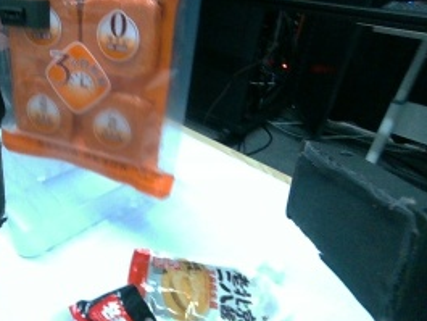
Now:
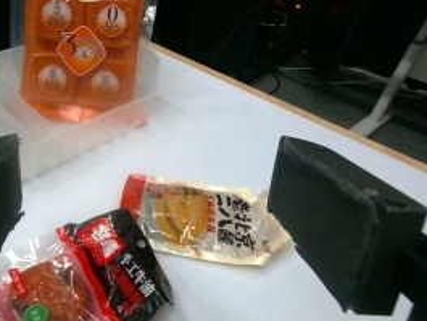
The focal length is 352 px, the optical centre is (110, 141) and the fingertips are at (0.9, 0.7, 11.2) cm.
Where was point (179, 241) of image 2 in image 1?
[184, 317]
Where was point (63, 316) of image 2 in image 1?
out of view
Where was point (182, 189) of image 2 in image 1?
[185, 264]
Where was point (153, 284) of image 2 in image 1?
out of view
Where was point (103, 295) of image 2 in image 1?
out of view
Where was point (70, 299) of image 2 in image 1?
out of view
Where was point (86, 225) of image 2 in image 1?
[96, 302]
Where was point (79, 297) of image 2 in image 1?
out of view
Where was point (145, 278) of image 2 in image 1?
out of view
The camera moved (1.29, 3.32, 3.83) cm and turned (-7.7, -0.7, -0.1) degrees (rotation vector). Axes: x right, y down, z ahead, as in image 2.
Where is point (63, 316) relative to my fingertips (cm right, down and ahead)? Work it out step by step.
Match in image 1: out of view, so can't triangulate
Depth by eye ≈ 25.2 cm
Right of the camera ≈ -3.4 cm
Down from the camera ≈ 12.7 cm
Offset = (right, down, depth) − fingertips = (-3.4, 12.7, 25.2) − (0.9, 0.7, 11.2) = (-4.3, 12.0, 14.0) cm
Would the fingertips close on that exact spot? no
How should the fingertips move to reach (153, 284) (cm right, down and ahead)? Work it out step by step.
Match in image 1: out of view, so can't triangulate
Depth by eye ≈ 26.2 cm
Right of the camera = (x − centre x) × depth ÷ focal length = (153 − 110) × 26.2 ÷ 352 = 3.2 cm
Down from the camera = (y − centre y) × depth ÷ focal length = (284 − 141) × 26.2 ÷ 352 = 10.6 cm
Offset = (right, down, depth) − fingertips = (3.2, 10.6, 26.2) − (0.9, 0.7, 11.2) = (2.3, 9.9, 15.0) cm
Would the fingertips close on that exact spot? no
